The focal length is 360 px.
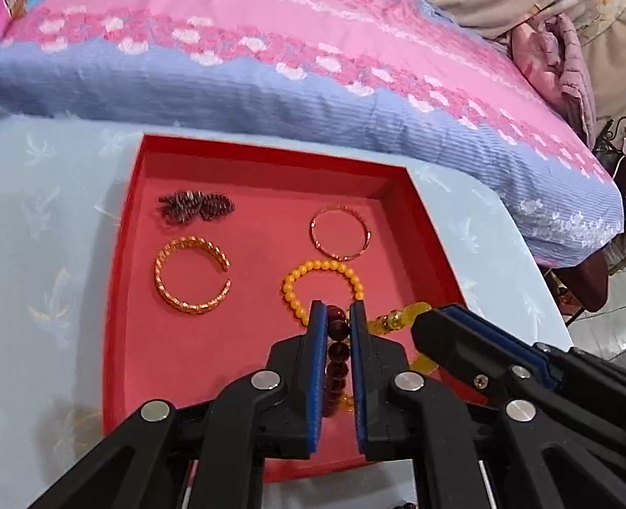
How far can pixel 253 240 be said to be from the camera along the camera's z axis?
287 mm

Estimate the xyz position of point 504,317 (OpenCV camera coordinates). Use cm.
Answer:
(19.2, 6.9, 32.6)

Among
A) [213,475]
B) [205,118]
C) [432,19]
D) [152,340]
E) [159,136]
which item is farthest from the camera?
[432,19]

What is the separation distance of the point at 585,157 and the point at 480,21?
1.952ft

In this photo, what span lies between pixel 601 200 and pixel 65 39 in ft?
3.357

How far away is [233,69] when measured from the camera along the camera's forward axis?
0.360 m

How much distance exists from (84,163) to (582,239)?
2.710 ft

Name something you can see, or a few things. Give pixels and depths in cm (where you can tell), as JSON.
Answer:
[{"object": "thin rose-gold bangle", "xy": [339, 235]}, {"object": "red tray", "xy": [125, 282], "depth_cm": 21.8}, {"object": "gold twisted cuff", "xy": [191, 274], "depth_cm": 25.4}, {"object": "orange bead bracelet", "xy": [322, 285]}, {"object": "dark red bead bracelet", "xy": [337, 352]}]

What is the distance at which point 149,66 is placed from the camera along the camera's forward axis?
320 millimetres

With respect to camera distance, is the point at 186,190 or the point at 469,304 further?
the point at 469,304

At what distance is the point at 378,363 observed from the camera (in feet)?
0.291

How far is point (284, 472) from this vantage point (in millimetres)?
190

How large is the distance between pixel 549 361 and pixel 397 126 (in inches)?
14.81

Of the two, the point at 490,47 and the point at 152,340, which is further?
the point at 490,47

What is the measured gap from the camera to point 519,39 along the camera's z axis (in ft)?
3.011

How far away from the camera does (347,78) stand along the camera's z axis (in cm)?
43.5

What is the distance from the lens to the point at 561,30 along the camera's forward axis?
2.510 feet

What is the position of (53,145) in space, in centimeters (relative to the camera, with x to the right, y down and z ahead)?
(-25.1, -9.5, 26.9)
